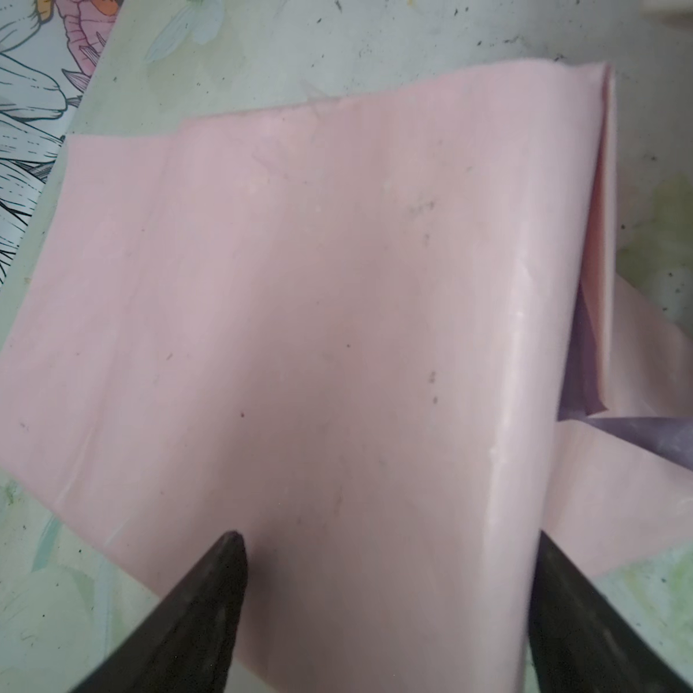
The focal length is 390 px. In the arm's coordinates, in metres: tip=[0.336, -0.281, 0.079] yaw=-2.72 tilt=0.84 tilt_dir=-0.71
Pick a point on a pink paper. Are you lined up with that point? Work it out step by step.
Pink paper: pixel (281, 364)
Going straight down, the gripper lands at: (382, 558)
Error right in the picture ~ -0.021 m
Error up in the picture ~ 0.044 m
Picture right, in the arm's axes = (cos(yaw), sin(yaw)) = (cos(-2.72), sin(-2.72)) = (-0.912, -0.409)
Picture up, in the arm's axes = (-sin(yaw), cos(yaw)) = (0.409, -0.912)
Move = error right * picture right + error up * picture up = -0.021 * (-0.912, -0.409) + 0.044 * (0.409, -0.912) = (0.037, -0.032) m
Goal = tip + move = (0.336, -0.281) + (0.037, -0.032) = (0.373, -0.313) m
Length of the move = sqrt(0.037**2 + (-0.032)**2) = 0.049 m
Lined up (within 0.02 m)? 0.049 >= 0.02, so no
